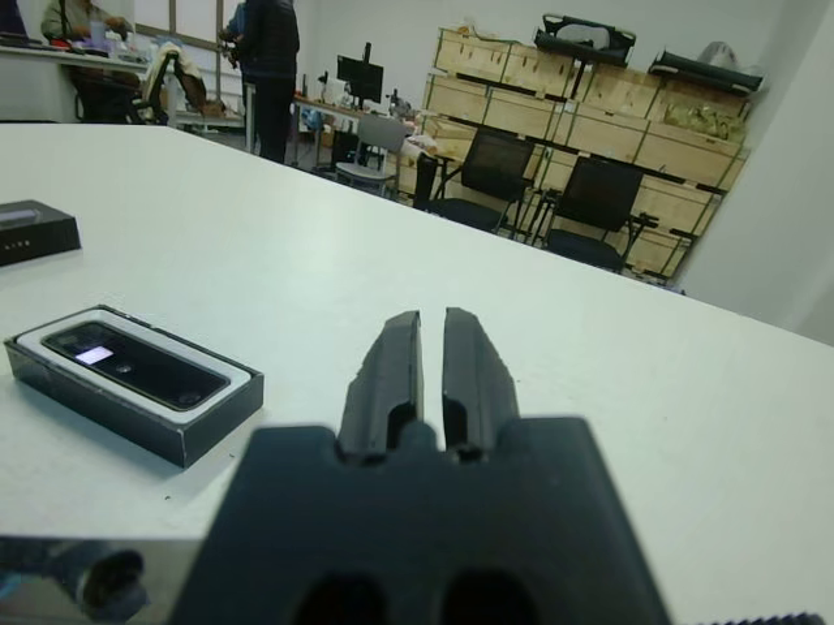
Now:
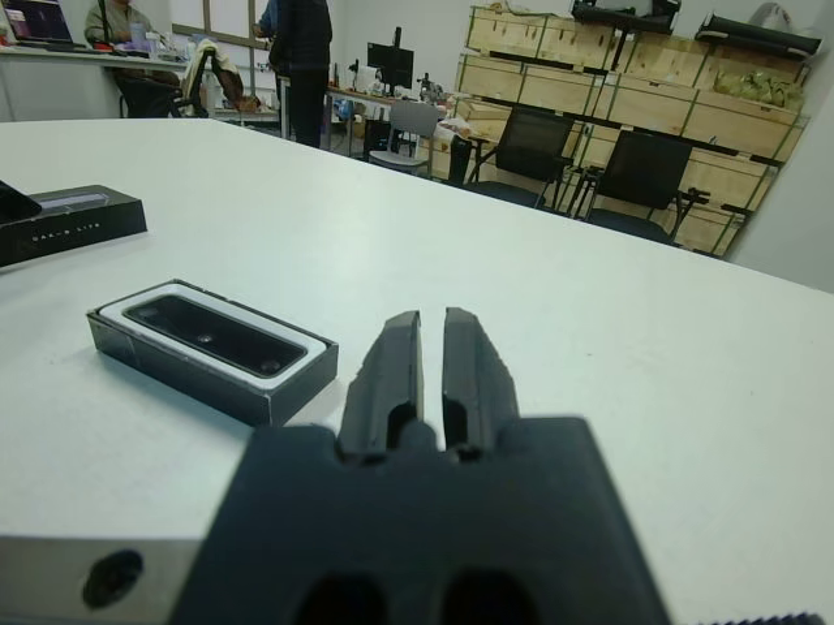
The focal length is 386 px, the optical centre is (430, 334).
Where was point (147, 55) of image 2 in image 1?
[107, 54]
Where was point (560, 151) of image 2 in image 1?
[522, 173]
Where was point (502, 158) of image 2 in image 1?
[467, 176]
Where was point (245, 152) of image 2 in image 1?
[198, 165]
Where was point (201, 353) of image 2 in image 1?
[116, 384]
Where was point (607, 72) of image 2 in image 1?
[567, 100]
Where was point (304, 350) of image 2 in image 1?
[226, 381]
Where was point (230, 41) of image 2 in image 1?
[195, 44]
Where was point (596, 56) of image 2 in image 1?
[556, 84]
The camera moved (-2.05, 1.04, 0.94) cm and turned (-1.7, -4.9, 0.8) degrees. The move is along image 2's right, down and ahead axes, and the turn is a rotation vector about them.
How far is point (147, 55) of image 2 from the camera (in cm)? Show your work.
Same point in image 1: (107, 54)
Lens distortion: too large to triangulate
Depth by eye ≈ 273.2 cm
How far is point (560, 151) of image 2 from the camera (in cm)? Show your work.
Same point in image 1: (522, 173)
Lens distortion: small
Corrected for the turn = (522, 173) rotated by (1.7, 4.9, -0.8) degrees = (557, 154)
Shift in x = 557 - 560 = -3 px, too small to triangulate
Depth by eye ≈ 263.6 cm
